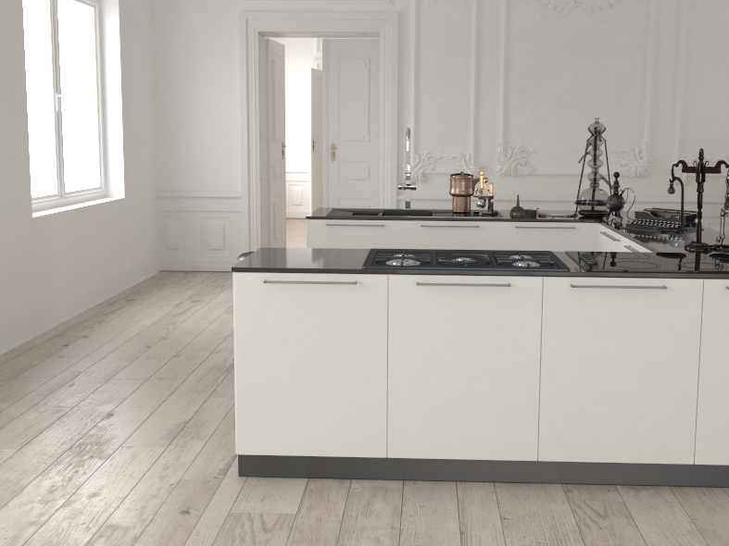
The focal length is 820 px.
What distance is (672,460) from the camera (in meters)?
3.32

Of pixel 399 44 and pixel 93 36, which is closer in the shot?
pixel 93 36

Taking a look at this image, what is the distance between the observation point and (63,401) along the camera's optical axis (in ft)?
14.6

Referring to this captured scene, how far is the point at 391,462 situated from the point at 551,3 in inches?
226

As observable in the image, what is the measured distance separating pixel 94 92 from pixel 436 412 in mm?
5195

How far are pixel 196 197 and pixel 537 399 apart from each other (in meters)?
5.68

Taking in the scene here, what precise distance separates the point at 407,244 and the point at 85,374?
6.89ft

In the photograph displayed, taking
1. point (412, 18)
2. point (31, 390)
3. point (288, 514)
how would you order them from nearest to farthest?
point (288, 514) → point (31, 390) → point (412, 18)

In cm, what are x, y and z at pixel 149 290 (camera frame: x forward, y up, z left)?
(749, -15, 193)

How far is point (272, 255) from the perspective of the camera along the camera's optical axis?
3.64 m

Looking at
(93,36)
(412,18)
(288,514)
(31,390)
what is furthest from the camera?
(412,18)

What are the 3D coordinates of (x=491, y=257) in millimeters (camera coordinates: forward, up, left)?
(3560, 67, -555)

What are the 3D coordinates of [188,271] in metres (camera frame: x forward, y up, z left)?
(8.47, 0.02, 1.80)

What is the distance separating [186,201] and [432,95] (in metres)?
2.69

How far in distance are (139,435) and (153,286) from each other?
386cm

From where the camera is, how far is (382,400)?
337 centimetres

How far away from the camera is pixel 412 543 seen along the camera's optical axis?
2921 millimetres

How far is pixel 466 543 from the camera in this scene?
2.92 meters

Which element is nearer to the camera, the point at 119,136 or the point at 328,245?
the point at 328,245

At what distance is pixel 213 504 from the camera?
3.24m

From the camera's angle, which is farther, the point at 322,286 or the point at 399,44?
the point at 399,44

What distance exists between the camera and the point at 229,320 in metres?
6.30

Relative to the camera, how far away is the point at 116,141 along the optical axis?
292 inches
